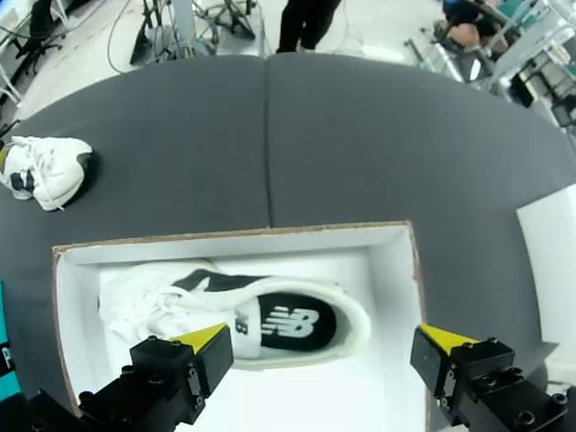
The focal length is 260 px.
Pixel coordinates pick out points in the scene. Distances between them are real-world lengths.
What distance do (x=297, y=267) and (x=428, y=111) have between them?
0.377 m

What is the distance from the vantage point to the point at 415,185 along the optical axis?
0.349 m

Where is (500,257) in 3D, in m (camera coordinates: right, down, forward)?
(0.368, 0.068, 0.326)

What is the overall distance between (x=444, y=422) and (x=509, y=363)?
37.4 centimetres

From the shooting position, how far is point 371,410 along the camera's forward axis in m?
0.244

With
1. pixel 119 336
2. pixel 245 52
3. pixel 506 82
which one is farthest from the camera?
pixel 506 82

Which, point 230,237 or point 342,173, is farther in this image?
point 342,173

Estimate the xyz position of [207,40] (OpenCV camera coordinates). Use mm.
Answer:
(-443, -895, 1035)

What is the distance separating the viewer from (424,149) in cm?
37.2

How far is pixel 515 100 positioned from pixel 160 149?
2.155m

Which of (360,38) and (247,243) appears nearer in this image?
(247,243)

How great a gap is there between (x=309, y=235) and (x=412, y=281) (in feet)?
0.346

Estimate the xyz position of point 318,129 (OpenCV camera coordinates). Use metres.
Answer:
(0.043, -0.128, 0.362)

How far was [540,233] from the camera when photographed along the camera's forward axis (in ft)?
1.003

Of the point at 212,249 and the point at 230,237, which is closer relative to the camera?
the point at 230,237

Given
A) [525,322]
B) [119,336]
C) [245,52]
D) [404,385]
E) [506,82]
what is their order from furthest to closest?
[506,82]
[245,52]
[525,322]
[404,385]
[119,336]

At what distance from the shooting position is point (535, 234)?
31.7cm

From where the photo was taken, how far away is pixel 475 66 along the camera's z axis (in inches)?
40.65

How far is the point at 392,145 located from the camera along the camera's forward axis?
1.201 feet

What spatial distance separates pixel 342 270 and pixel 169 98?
0.384 m

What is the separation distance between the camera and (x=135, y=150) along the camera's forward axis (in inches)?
13.11

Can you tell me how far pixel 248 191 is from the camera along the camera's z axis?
0.326m

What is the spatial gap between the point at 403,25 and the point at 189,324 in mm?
2647
